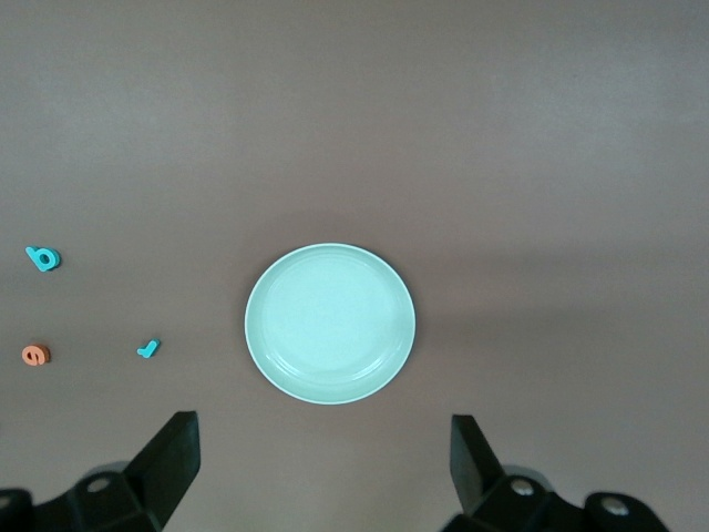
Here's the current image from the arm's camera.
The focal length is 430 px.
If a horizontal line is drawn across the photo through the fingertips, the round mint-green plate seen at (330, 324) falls above it.
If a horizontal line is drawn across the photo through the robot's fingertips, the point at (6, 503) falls below it.
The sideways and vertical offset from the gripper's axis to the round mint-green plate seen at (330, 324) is 18 millimetres to the left and 49 millimetres down.
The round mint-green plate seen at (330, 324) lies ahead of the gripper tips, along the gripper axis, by 352 millimetres.
